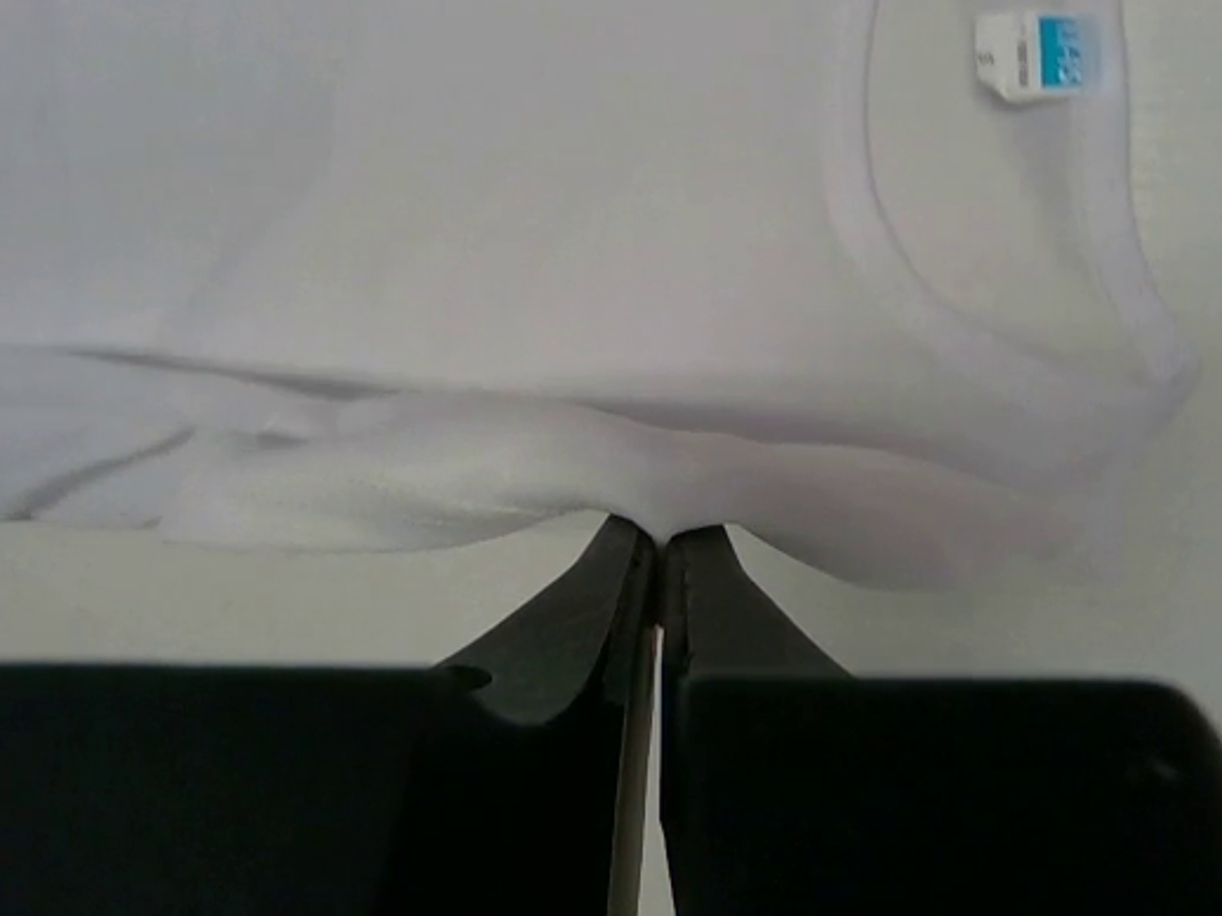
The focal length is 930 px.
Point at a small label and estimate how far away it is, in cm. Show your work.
Location: (1034, 52)
Opposite edges: (975, 56), (1096, 56)
Span in the image = 1096 − 975 = 121 px
Actual span ≈ 3.1 cm
Distance from the camera = focal length × actual span ÷ span in the image = 930 × 3.1 ÷ 121 = 23.8 cm
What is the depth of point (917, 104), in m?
0.255
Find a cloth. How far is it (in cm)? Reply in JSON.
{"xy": [417, 198], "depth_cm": 29.0}
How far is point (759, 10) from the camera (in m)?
0.259
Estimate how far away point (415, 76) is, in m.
0.283
